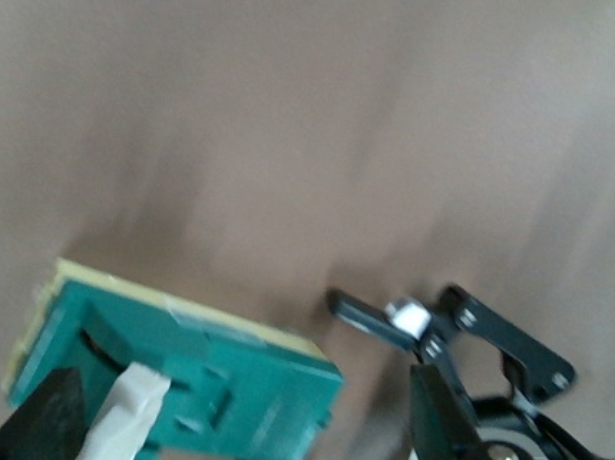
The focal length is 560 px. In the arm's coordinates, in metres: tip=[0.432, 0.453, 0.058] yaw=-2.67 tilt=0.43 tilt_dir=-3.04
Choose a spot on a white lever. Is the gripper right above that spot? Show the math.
White lever: at (109, 444)
Where the gripper would land: (191, 286)
Gap right in the image: about -0.041 m
Gap up in the image: about -0.001 m
Image right, in the arm's axes = (cos(yaw), sin(yaw)) = (cos(-2.67), sin(-2.67)) = (-0.891, -0.454)
Image up, in the arm's axes = (-sin(yaw), cos(yaw)) = (0.454, -0.891)
Move = gap right * image right + gap up * image up = -0.041 * (-0.891, -0.454) + (-0.001) * (0.454, -0.891) = (0.036, 0.020) m
Target = tip + move = (0.432, 0.453) + (0.036, 0.020) = (0.468, 0.473) m
Length of the move = sqrt(0.036^2 + 0.020^2) = 0.041 m
Lined up (within 0.02 m)? 0.041 >= 0.02, so no
